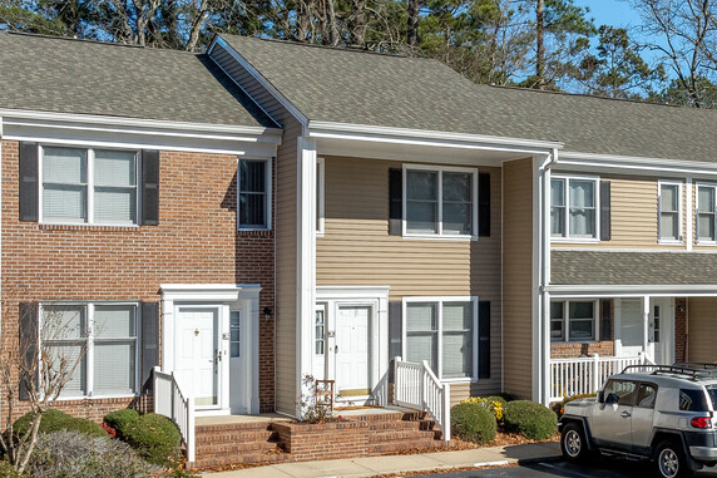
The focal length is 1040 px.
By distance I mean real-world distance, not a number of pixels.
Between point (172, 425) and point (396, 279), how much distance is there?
6.54 metres

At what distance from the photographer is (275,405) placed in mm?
22358

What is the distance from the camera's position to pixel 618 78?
50108 mm

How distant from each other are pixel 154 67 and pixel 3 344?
7.69 metres

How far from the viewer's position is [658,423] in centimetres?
1709

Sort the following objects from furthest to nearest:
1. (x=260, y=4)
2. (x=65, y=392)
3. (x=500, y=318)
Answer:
1. (x=260, y=4)
2. (x=500, y=318)
3. (x=65, y=392)

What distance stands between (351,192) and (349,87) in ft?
8.61

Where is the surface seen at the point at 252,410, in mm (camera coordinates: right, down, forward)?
(-2169, 3591, 22170)

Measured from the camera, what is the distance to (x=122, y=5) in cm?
3989

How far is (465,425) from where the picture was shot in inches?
847

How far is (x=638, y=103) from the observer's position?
3160 cm

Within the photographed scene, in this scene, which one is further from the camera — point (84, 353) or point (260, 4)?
point (260, 4)

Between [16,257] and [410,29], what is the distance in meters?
23.8

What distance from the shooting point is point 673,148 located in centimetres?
2757

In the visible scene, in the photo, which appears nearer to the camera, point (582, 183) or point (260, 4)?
point (582, 183)

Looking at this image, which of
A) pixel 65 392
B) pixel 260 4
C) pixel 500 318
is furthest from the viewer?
pixel 260 4

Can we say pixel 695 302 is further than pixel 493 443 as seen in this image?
Yes

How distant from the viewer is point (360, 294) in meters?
23.2

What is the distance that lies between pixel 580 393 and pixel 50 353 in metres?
11.6

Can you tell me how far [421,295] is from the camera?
78.5ft

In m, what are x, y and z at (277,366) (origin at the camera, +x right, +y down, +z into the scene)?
(-1.66, 2.69, 22.22)

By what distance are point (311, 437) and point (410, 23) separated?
2421cm

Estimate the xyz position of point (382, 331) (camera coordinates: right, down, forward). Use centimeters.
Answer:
(56, 209, 2349)
